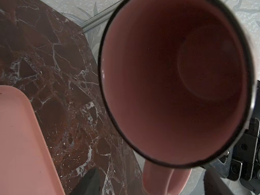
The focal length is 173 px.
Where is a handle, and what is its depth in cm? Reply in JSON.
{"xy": [165, 184], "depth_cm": 10.5}
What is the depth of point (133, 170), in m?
0.63
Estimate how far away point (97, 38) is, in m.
0.80
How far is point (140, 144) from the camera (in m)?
0.10
